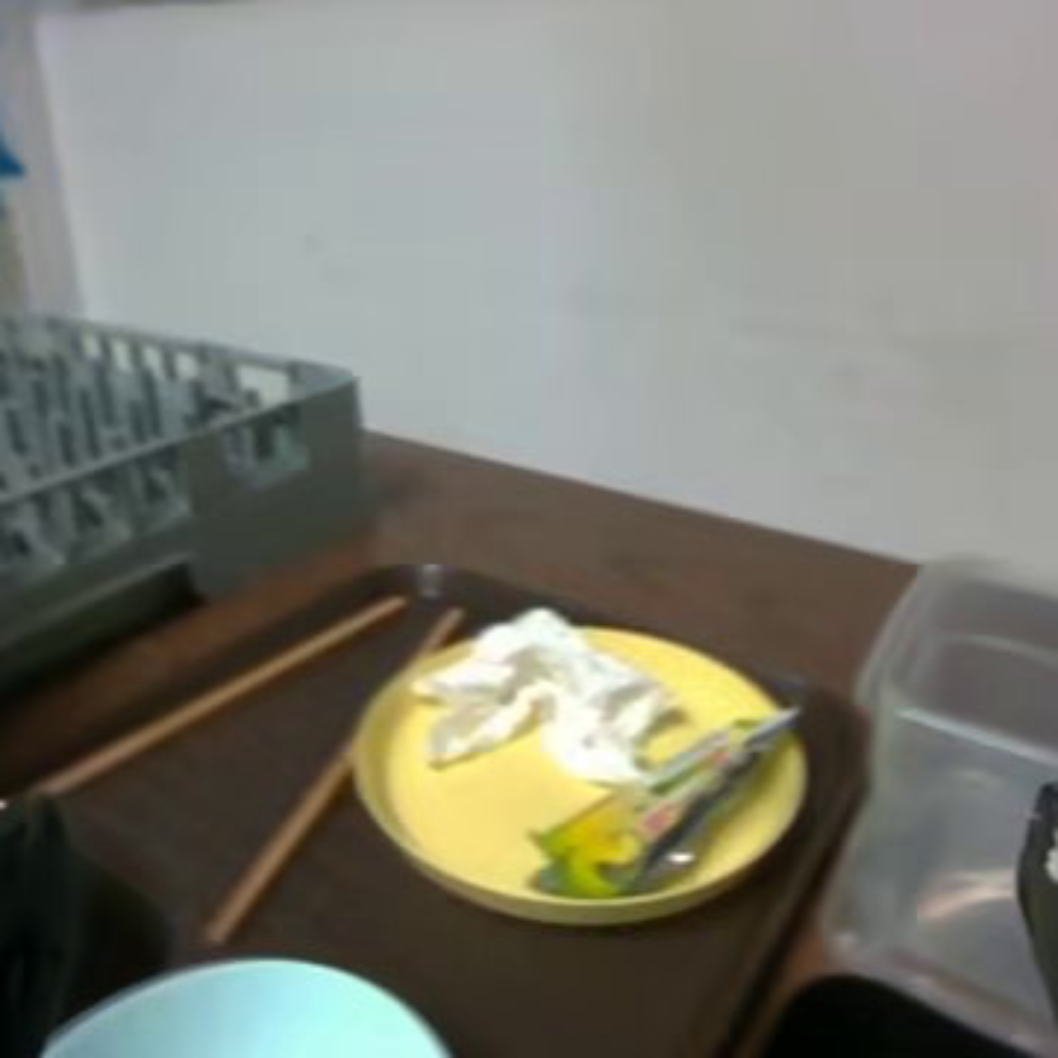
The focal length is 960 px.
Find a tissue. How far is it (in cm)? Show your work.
Pixel: (530, 680)
Endpoints: (422, 680), (673, 707)
Size in pixels = √((673 − 422)² + (707 − 680)²) = 252 px
Real size ≈ 11.7 cm
Depth = focal length × real size ÷ size in pixels = 960 × 11.7 ÷ 252 = 44.6 cm
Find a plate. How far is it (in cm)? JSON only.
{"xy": [459, 812], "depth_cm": 38.7}
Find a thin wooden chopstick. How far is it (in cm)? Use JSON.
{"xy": [321, 794], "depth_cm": 39.2}
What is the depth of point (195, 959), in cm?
32.0
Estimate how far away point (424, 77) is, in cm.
69.9
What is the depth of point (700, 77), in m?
0.589
